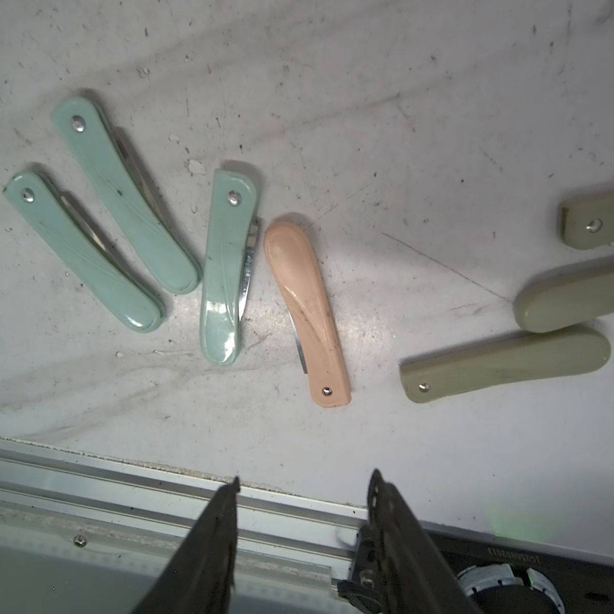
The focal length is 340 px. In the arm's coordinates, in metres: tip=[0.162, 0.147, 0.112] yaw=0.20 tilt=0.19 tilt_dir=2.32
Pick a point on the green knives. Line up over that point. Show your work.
Green knives: at (127, 195)
Spot straight below the gripper: (326, 351)
Error right in the image ≈ -0.098 m
Error up in the image ≈ 0.074 m
Image right, in the arm's axes = (cos(yaw), sin(yaw)) = (cos(0.20), sin(0.20)) = (0.980, 0.199)
Image up, in the arm's axes = (-sin(yaw), cos(yaw)) = (-0.199, 0.980)
Move = error right · image right + error up · image up = -0.098 · (0.980, 0.199) + 0.074 · (-0.199, 0.980) = (-0.111, 0.053) m
New position = tip + move = (0.162, 0.147) + (-0.111, 0.053) = (0.051, 0.200) m
Length of the move = √((-0.111)² + 0.053²) = 0.123 m
Lined up before the move (within 0.02 m)? 0.123 ≥ 0.02, so no
